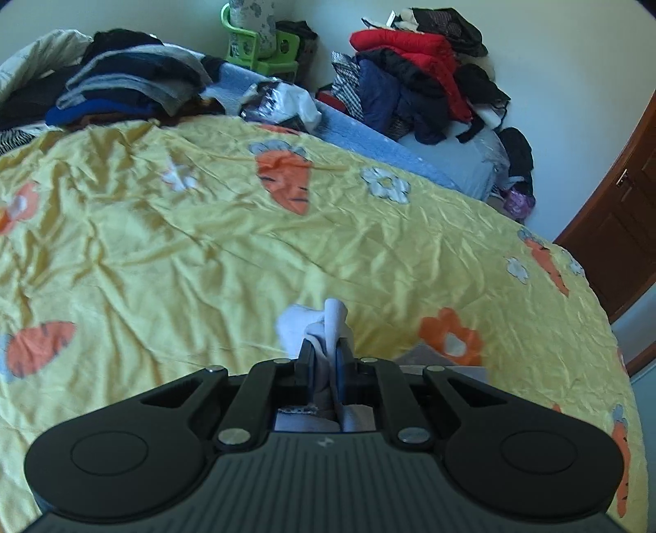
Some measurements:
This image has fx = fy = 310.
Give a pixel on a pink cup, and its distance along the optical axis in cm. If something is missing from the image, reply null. null
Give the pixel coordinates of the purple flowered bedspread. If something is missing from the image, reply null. null
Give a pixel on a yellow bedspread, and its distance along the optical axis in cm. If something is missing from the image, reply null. (197, 254), 29 cm
